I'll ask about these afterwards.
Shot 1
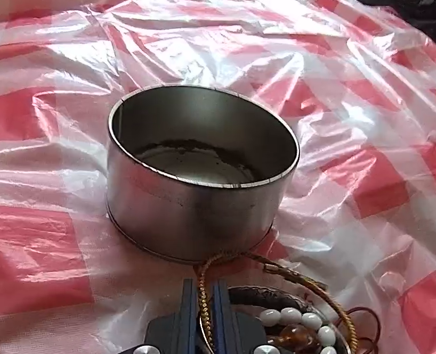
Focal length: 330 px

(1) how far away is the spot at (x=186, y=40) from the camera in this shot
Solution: 31.6 cm.
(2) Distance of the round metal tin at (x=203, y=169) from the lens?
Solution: 19.9 cm.
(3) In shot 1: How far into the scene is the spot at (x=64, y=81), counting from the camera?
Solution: 21.9 cm.
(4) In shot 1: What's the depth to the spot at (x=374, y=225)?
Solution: 19.1 cm.
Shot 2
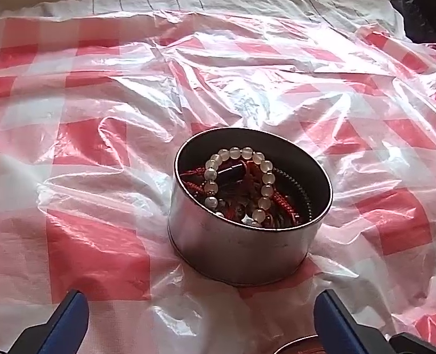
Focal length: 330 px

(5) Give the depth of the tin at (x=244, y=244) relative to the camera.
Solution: 16.3 cm.
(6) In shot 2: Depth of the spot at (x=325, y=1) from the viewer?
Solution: 73.2 cm.
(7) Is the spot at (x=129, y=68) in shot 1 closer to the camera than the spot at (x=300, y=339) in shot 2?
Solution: Nope.
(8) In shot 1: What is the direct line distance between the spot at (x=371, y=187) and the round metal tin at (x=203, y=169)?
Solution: 11.5 cm.
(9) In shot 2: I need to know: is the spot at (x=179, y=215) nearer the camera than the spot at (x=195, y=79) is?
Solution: Yep.
